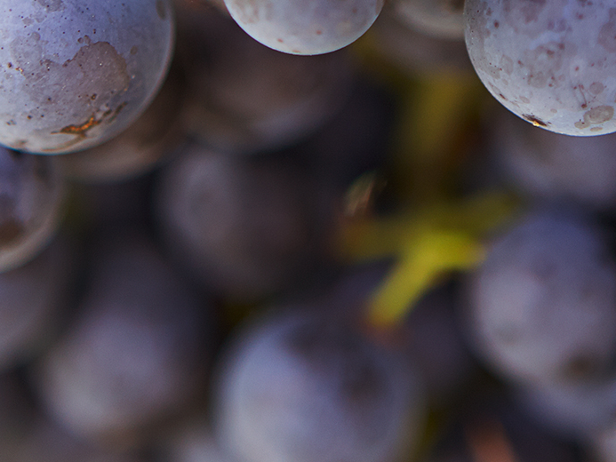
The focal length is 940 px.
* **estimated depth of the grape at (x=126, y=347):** 67 millimetres
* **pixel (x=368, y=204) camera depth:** 71 millimetres
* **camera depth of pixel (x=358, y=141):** 73 millimetres
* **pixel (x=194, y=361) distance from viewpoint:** 69 millimetres
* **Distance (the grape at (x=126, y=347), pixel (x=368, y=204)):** 20 millimetres
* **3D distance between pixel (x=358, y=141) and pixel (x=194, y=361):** 21 millimetres
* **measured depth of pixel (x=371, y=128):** 73 millimetres
